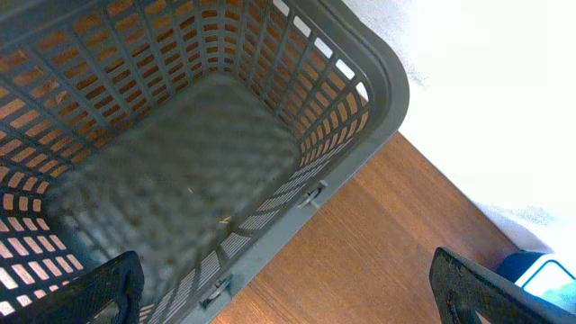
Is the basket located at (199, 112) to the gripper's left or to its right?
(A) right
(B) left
(B)
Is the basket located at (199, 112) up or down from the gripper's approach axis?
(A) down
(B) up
(A)
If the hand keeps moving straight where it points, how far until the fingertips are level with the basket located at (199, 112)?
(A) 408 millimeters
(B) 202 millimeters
(A)
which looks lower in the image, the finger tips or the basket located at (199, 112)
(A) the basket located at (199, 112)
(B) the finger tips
(B)
